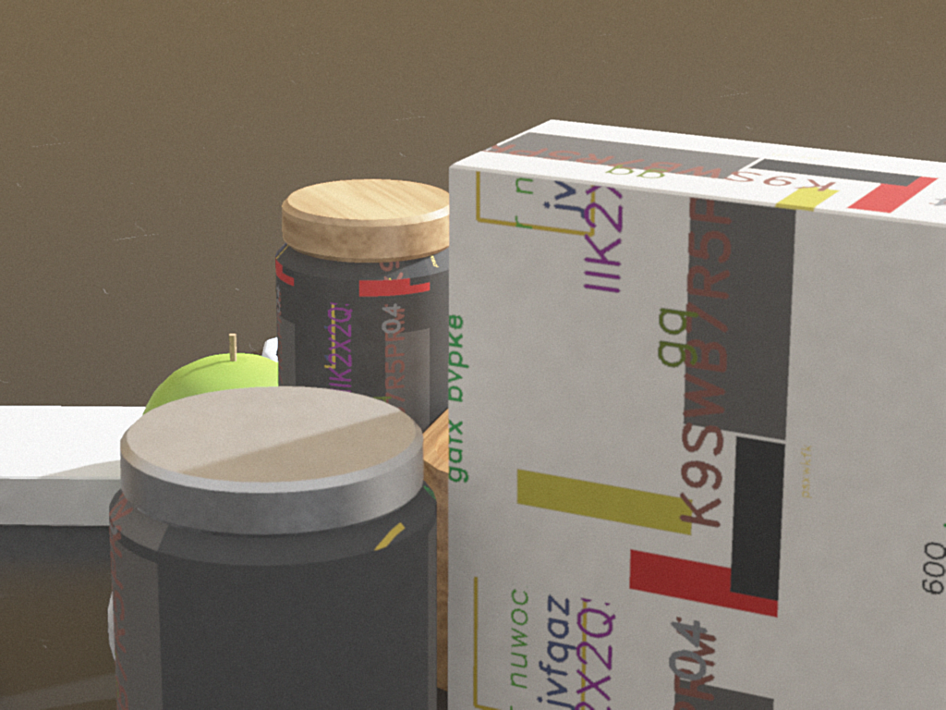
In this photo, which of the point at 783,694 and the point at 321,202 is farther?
the point at 321,202

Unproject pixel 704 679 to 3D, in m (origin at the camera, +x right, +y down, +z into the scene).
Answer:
(0.059, 0.083, 0.639)

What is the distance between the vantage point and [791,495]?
24.14 inches

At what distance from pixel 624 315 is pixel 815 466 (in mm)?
60

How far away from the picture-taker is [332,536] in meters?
0.626

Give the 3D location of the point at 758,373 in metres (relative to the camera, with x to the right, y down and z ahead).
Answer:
(0.070, 0.004, 0.608)

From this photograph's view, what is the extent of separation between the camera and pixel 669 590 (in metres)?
0.636

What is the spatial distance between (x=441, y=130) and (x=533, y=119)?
7.0 cm

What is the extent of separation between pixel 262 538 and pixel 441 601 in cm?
19.2

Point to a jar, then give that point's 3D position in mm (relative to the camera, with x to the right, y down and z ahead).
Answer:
[274,556], at (-49, 50, 621)

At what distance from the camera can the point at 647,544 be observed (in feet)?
2.085

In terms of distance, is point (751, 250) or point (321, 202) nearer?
point (751, 250)

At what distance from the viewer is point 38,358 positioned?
1.151 meters

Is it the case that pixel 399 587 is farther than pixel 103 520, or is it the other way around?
pixel 103 520

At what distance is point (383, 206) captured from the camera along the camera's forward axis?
0.852 metres

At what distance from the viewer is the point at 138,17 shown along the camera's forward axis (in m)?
2.013

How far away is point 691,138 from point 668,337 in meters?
0.070

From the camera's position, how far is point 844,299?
59.3 centimetres
